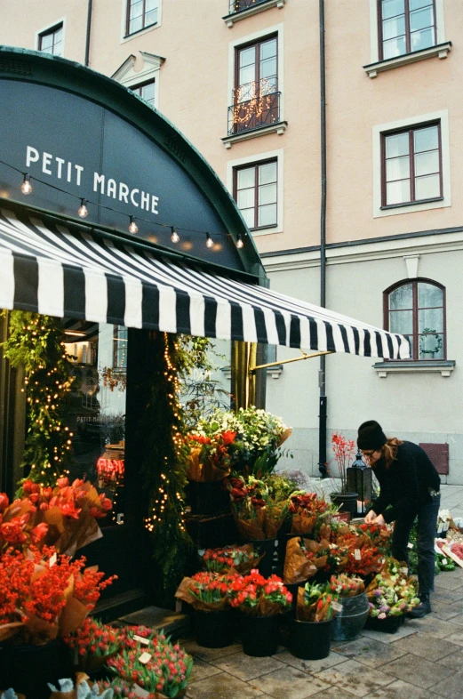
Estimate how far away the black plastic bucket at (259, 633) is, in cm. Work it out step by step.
Opposite edges: (259, 616), (259, 657)
True size ≈ 28.5 cm
Apparent size = 657 - 616 = 41 px
Focal length ≈ 620 px
Depth = focal length * true size / apparent size = 620 * 28.5 / 41 = 431.0 cm
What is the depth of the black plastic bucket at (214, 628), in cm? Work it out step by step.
Opposite edges: (193, 628), (234, 628)
True size ≈ 29.3 cm
Apparent size = 234 - 193 = 41 px
Depth = focal length * true size / apparent size = 620 * 29.3 / 41 = 443.1 cm
